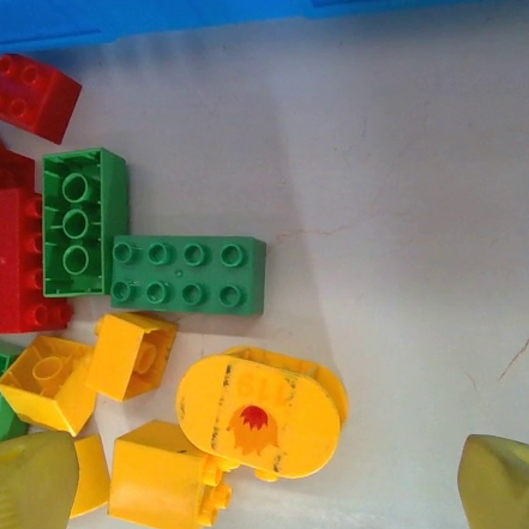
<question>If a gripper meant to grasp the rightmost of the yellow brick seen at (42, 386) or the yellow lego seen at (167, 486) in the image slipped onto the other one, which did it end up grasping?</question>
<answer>the yellow brick</answer>
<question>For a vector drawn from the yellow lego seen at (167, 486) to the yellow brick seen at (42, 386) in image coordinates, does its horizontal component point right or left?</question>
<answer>left</answer>
